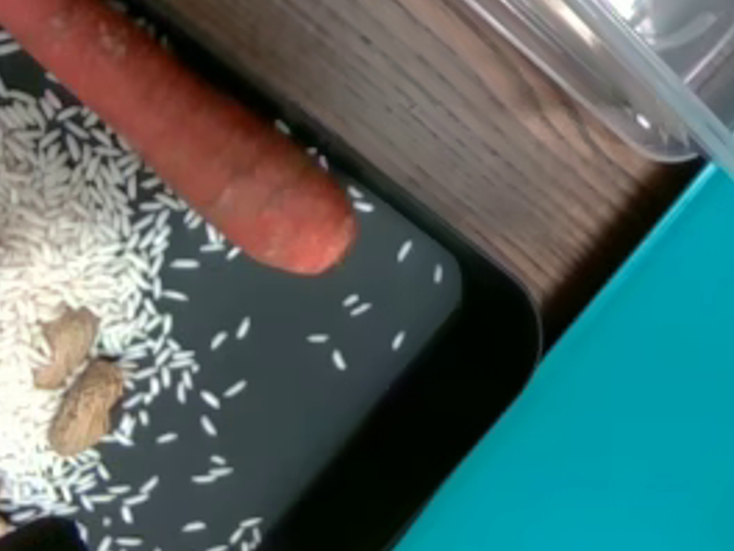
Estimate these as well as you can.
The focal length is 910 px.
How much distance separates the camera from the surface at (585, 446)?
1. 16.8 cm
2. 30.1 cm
2. 30.1 cm
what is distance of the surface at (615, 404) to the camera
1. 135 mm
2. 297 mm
2. 297 mm
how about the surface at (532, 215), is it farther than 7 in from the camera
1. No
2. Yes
2. Yes
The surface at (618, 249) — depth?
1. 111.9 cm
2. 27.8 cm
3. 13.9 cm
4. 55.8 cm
2. 27.8 cm
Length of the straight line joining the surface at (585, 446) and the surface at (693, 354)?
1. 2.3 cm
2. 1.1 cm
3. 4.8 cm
3. 4.8 cm
